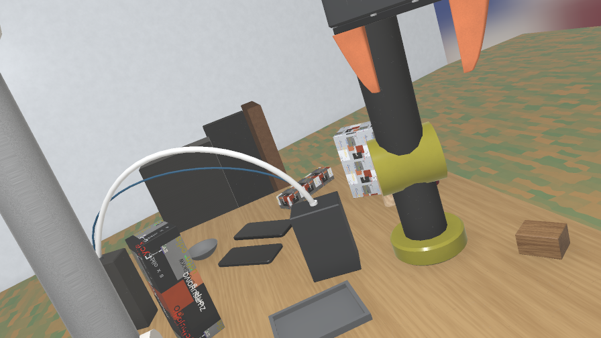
* **relative depth the box at (308, 184) wrt the block at (542, 239):** 0.55 meters
* **farther of the phone at (263, 230) and pixel (286, 264):** the phone at (263, 230)
* **the bowl at (202, 249) range from camera:** 1.08 meters
